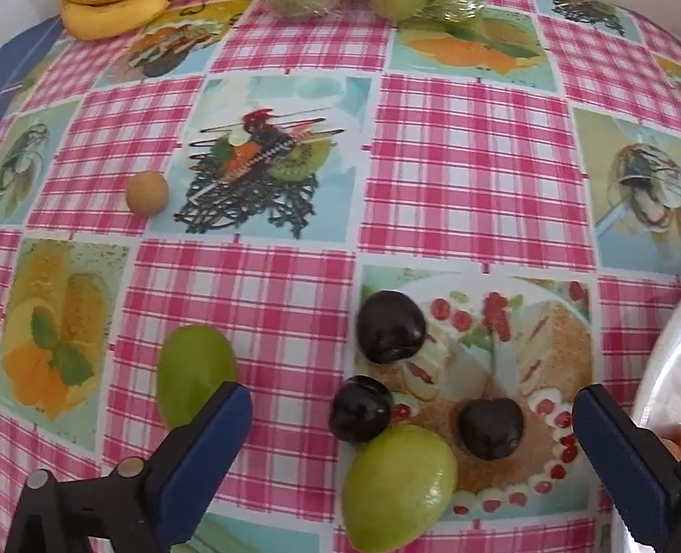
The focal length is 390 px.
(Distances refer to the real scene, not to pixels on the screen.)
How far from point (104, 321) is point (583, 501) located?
26.0 cm

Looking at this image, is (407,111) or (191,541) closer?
(191,541)

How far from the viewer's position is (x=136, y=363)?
176 mm

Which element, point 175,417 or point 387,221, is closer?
point 175,417

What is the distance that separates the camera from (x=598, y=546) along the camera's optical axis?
0.121 m

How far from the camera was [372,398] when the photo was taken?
0.457ft

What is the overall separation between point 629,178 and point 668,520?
212 mm

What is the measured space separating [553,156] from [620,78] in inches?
4.96

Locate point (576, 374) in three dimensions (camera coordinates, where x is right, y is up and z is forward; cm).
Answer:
(10.9, -4.8, 15.3)

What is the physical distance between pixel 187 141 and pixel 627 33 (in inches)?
15.52

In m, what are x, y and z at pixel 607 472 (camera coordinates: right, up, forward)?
(0.065, -0.051, 0.072)

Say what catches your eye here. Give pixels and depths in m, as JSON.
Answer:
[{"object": "checked tablecloth", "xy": [466, 156], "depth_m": 0.197}, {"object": "green fruit", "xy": [399, 489], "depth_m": 0.116}]

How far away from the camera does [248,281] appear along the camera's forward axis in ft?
0.604

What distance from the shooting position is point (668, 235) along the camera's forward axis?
170 millimetres

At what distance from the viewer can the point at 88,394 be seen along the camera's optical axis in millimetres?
172

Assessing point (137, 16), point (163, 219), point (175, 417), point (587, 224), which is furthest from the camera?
point (137, 16)

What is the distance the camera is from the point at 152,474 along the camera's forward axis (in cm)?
7.0

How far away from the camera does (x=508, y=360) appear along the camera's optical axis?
0.523ft
